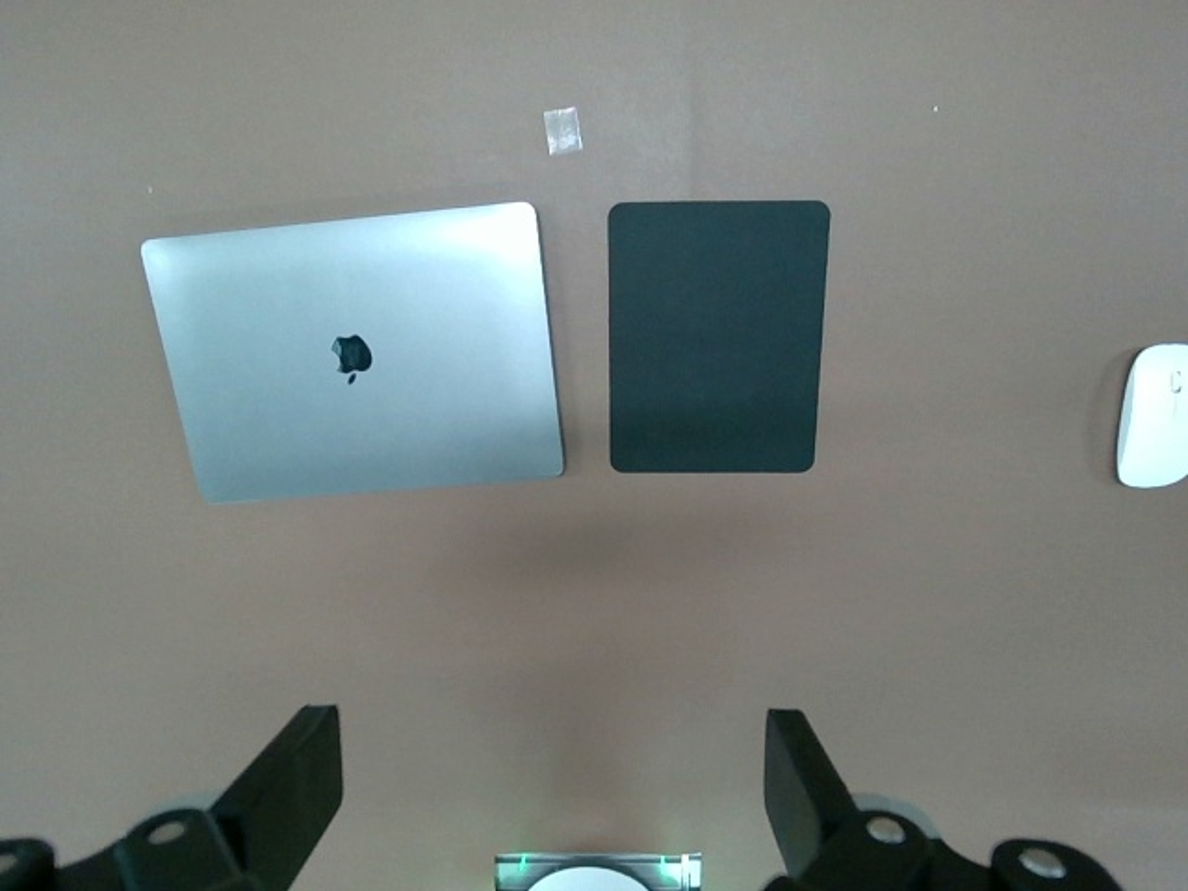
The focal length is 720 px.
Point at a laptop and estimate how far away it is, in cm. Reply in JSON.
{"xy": [368, 353], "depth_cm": 55.4}
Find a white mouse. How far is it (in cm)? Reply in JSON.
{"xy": [1153, 431], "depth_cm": 54.8}
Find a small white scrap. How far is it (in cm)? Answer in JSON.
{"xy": [563, 129], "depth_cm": 51.7}
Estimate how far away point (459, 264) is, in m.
0.535
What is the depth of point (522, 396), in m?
0.560
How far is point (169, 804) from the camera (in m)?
0.686
